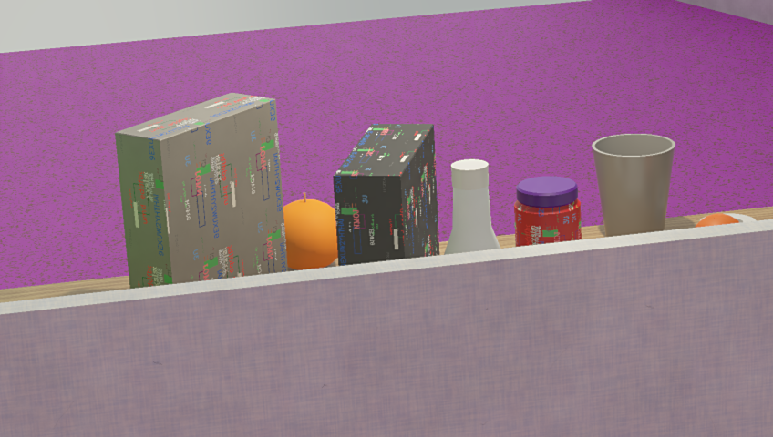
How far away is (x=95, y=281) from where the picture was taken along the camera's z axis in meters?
2.079

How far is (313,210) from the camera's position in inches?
80.58

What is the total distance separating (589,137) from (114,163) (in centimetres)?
118.0

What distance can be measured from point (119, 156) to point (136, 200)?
45 mm

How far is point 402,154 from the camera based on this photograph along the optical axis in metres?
1.673

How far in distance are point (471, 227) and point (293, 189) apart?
3.016 metres

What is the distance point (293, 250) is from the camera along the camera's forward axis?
2.041 m

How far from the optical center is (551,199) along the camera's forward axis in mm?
1905

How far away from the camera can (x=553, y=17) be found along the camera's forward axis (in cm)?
622.7

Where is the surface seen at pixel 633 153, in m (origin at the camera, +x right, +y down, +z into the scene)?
(0.267, -0.071, 2.138)

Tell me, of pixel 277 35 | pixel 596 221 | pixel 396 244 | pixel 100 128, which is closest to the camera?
pixel 396 244

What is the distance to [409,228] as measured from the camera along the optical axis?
1.655m

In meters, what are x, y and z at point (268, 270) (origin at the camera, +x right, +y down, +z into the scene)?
(-0.117, 0.052, 1.966)

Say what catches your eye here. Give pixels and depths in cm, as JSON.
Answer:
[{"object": "cup", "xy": [633, 181], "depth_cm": 206.7}]

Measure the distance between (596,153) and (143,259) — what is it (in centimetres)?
51.0

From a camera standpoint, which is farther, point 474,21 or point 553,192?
point 474,21

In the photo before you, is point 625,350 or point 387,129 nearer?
point 625,350

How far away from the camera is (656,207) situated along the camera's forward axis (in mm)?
2086
